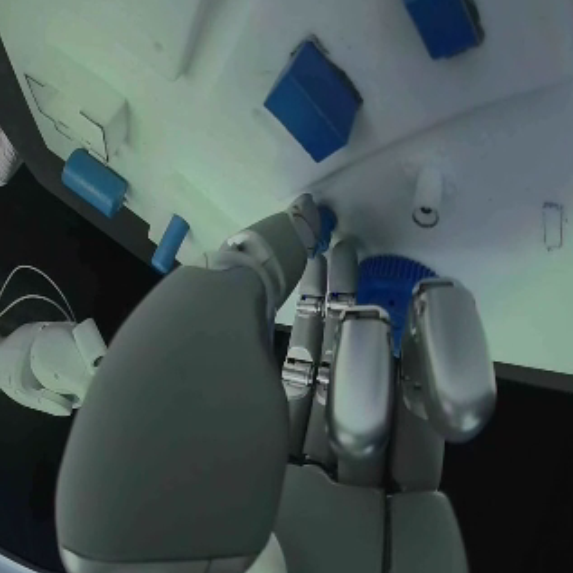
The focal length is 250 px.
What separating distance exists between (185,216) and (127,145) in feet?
0.207

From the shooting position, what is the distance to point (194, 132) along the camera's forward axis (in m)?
0.114

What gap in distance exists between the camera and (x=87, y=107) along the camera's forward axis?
94 millimetres

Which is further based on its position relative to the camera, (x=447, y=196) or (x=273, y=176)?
(x=273, y=176)

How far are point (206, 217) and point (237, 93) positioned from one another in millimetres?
100

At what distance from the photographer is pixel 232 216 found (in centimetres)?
16.9

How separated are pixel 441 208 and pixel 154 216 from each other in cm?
23.6

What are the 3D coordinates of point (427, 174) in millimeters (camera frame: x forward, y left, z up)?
(77, -50, 32)

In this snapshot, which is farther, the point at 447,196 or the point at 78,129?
the point at 78,129

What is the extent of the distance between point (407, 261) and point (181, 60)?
123mm

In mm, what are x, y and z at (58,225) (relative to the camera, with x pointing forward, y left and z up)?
(444, 570, 145)

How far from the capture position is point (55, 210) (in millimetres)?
434

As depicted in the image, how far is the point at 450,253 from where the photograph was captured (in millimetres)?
101

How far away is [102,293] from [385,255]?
2.117ft

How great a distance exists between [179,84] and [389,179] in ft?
0.309

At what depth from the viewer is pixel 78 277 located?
0.475 meters

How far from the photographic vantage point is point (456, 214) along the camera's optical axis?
0.084m

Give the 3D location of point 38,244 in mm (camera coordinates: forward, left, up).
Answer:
(424, 633, 109)

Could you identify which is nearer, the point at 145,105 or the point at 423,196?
the point at 423,196

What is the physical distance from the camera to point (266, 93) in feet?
0.249

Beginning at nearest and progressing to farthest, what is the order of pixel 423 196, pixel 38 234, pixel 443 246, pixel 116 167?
1. pixel 423 196
2. pixel 443 246
3. pixel 116 167
4. pixel 38 234

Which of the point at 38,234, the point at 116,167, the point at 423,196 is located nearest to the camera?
the point at 423,196

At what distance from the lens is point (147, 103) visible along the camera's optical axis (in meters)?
0.105
